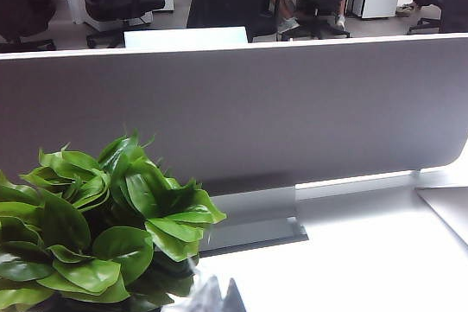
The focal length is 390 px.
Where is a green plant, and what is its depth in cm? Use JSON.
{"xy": [104, 232], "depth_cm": 36.9}
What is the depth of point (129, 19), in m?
3.180
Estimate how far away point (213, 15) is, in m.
1.684
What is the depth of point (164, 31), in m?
1.122
